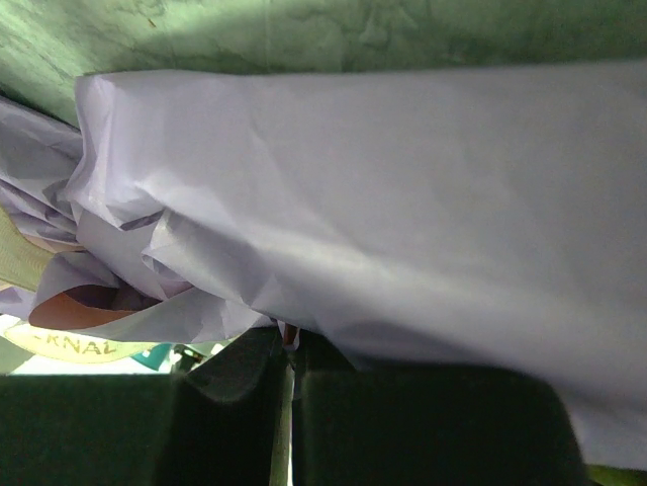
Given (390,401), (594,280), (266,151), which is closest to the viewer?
(390,401)

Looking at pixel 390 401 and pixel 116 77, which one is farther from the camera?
pixel 116 77

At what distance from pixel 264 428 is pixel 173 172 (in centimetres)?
5.6

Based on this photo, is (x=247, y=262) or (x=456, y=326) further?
(x=247, y=262)

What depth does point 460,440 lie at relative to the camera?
0.030 m

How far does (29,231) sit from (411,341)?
14.0cm

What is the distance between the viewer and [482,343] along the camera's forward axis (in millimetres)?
67

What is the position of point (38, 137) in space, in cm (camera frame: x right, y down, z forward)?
(-9.3, -3.5, 14.1)

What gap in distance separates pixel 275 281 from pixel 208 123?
3.3 centimetres

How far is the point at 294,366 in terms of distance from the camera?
0.081 m

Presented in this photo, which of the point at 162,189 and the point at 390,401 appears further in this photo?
the point at 162,189

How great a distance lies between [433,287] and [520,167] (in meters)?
0.021

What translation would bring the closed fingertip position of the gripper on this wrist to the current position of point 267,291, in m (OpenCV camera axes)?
(-0.003, -0.008, -0.060)

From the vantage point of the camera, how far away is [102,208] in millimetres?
114

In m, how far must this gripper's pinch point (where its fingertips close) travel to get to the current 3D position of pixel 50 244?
0.089

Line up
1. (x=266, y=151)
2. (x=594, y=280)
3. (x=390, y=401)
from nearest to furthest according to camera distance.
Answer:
1. (x=390, y=401)
2. (x=594, y=280)
3. (x=266, y=151)

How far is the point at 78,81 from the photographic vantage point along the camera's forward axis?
4.00 inches

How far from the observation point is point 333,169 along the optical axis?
0.240ft

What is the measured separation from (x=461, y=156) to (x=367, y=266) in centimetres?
2.2

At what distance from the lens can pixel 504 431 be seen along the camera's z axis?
31mm

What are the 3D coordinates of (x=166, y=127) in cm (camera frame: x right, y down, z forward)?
(-3.2, -2.4, 8.9)

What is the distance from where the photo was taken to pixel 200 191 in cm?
8.5

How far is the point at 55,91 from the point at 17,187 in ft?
0.120

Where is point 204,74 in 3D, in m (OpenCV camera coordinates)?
(-0.023, -0.033, 0.084)

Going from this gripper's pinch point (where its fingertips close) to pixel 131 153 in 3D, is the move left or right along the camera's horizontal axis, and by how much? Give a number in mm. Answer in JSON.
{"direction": "left", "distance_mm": 34}

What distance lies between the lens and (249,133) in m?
0.080
